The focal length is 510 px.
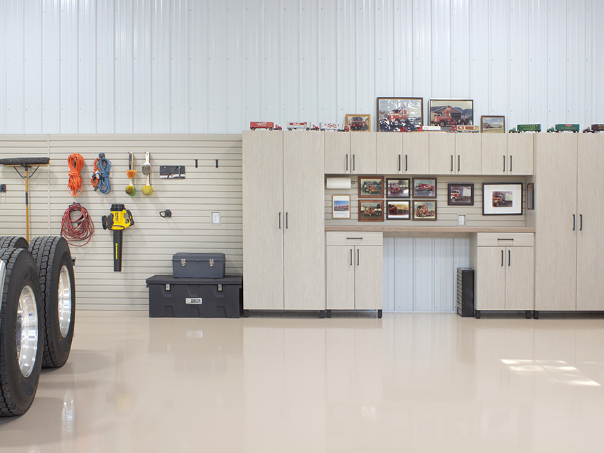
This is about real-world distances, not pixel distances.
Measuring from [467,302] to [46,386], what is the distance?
4.65 meters

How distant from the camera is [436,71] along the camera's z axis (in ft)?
21.5

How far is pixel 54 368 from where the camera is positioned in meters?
4.06

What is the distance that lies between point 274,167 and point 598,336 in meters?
3.93

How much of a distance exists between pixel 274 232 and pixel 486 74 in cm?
344

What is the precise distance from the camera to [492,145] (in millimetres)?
6105

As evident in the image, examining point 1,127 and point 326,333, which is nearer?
point 326,333

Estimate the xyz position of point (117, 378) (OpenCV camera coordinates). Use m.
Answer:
(-1.41, 1.16, 3.85)

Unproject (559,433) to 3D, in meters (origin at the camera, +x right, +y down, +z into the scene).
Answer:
(1.50, 1.20, 2.97)

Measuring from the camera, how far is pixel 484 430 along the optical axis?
2.99 m

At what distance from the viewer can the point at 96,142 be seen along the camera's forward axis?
651 centimetres

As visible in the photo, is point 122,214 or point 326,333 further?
point 122,214

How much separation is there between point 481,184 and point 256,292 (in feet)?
10.4

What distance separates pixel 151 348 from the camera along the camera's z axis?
4.75 m

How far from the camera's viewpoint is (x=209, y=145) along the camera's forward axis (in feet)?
21.4

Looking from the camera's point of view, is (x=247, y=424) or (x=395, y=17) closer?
(x=247, y=424)

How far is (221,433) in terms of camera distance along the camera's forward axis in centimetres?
292

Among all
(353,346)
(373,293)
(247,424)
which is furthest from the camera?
(373,293)

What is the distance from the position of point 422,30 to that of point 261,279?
3805 millimetres

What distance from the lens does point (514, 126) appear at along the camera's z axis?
6.53 metres

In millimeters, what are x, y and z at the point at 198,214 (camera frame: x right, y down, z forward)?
(-1350, -153, 6567)

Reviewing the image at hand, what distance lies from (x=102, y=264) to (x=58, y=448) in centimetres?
414

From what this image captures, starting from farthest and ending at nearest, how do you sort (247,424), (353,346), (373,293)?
(373,293)
(353,346)
(247,424)
